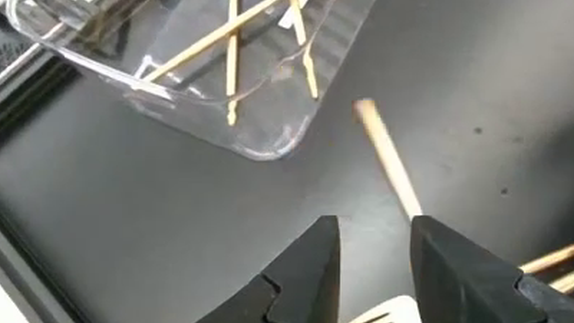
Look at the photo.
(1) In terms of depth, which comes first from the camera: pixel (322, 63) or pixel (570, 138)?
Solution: pixel (570, 138)
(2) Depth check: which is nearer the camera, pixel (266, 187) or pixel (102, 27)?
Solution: pixel (266, 187)
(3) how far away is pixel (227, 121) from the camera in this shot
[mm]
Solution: 343 mm
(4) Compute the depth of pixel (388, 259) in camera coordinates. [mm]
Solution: 283 mm
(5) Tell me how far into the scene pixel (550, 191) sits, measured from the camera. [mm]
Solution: 275 mm
